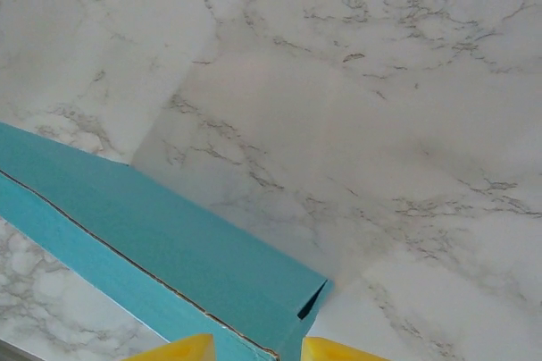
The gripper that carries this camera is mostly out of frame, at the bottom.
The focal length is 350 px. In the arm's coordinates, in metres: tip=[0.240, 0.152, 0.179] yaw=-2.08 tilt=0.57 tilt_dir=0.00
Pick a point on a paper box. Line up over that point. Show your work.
Paper box: pixel (183, 270)
Where the gripper would land: (300, 311)
Gap right in the picture ≈ -0.046 m
Gap up in the picture ≈ 0.018 m
Picture right, in the arm's axes = (cos(yaw), sin(yaw)) = (cos(-2.08), sin(-2.08)) = (-0.487, -0.873)
Picture up, in the arm's axes = (-sin(yaw), cos(yaw)) = (0.873, -0.487)
Move = gap right × picture right + gap up × picture up = -0.046 × (-0.487, -0.873) + 0.018 × (0.873, -0.487) = (0.038, 0.031) m
Target = tip + move = (0.240, 0.152) + (0.038, 0.031) = (0.278, 0.183) m
Length of the move = √(0.038² + 0.031²) = 0.049 m
Lined up before the move (within 0.02 m)? 0.049 ≥ 0.02, so no
